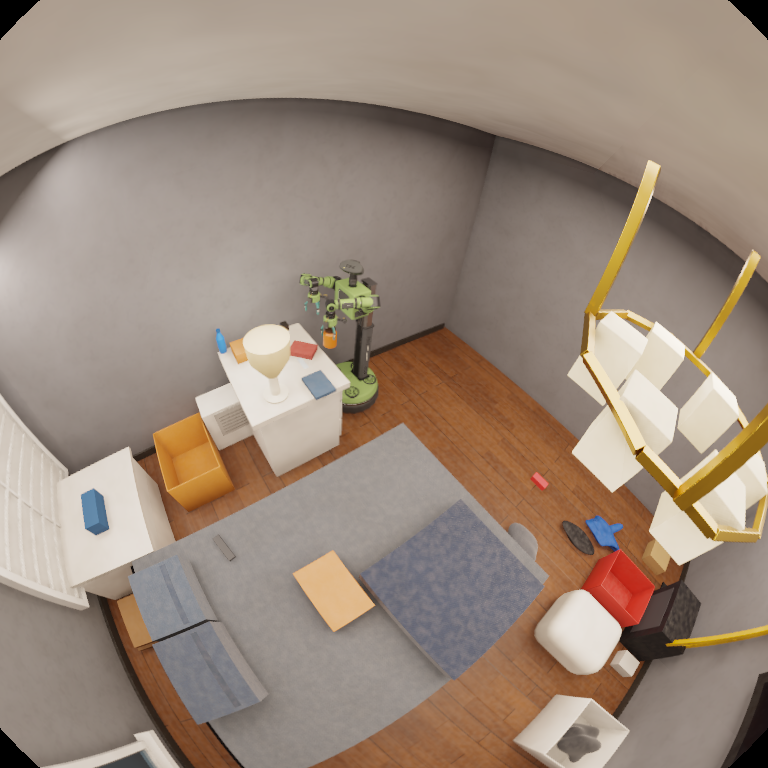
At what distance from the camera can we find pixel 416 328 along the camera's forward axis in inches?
154.30

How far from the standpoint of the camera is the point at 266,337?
1669 mm

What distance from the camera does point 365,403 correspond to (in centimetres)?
300.9

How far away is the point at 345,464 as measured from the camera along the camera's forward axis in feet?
6.688

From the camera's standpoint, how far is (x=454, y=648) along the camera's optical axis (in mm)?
1163

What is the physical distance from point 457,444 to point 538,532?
3.867ft

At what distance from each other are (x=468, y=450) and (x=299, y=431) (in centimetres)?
163.5

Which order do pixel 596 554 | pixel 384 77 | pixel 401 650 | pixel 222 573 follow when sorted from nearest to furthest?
pixel 384 77
pixel 401 650
pixel 222 573
pixel 596 554

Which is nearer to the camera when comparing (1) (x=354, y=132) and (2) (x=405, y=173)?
(1) (x=354, y=132)

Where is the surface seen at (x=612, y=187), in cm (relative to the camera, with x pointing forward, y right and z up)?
(182.2, 201.3, 173.1)

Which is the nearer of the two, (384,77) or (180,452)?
(384,77)

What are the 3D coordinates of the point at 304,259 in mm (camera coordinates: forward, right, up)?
(2285, -633, 991)

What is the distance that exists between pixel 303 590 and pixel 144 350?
1967 millimetres

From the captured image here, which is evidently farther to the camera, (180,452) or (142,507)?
(180,452)

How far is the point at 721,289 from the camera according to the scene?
1.360m

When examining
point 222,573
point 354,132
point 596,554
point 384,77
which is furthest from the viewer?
point 596,554

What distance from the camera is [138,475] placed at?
5.951ft

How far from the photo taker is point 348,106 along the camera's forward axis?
5.106 ft

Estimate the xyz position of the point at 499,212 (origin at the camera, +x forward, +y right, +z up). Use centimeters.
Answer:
(289.6, 126.9, 188.4)

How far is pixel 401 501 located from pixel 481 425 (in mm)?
1597

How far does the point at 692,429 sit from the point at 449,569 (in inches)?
55.93

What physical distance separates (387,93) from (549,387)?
10.796 ft

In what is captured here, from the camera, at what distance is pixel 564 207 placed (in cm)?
229.8
